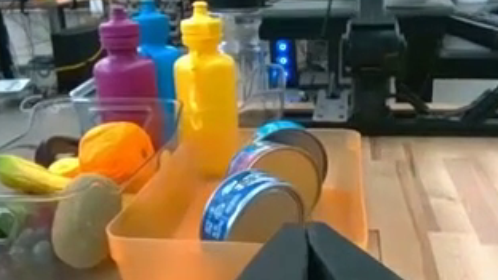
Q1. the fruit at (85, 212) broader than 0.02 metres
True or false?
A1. true

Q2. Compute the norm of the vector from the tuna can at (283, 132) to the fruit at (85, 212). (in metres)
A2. 0.208 metres

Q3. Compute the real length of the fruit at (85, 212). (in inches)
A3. 2.7 inches

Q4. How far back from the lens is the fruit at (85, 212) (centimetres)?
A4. 38.5 centimetres

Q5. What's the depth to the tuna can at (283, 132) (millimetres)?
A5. 510 millimetres

